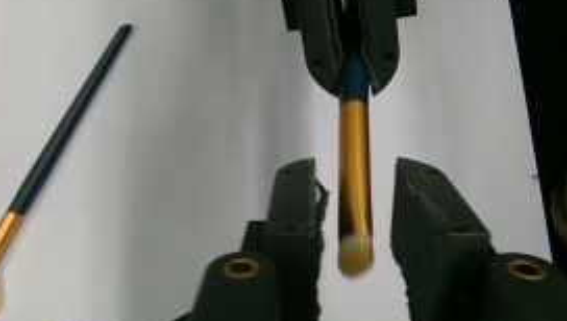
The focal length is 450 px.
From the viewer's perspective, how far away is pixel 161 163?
22.7cm

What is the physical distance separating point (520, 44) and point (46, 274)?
345 mm

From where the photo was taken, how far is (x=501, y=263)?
7.1 cm

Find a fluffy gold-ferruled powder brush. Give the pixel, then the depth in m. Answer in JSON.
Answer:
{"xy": [32, 192], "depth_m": 0.229}

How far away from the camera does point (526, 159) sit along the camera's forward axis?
0.656 feet

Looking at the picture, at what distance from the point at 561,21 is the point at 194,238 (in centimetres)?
30.8

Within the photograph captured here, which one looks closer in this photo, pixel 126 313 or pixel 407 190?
pixel 407 190

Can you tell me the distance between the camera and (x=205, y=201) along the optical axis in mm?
220

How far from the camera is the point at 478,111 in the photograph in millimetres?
208

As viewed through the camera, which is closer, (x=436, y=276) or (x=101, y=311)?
(x=436, y=276)

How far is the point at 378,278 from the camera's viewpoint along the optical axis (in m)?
0.20

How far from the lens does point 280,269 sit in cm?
7.7

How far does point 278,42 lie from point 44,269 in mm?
159

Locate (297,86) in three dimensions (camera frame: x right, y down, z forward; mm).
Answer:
(7, -36, 224)

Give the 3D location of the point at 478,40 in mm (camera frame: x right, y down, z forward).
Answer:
(95, -58, 214)

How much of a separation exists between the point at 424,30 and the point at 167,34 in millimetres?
130

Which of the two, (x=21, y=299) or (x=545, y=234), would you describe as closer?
(x=545, y=234)

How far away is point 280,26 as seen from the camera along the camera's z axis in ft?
0.76
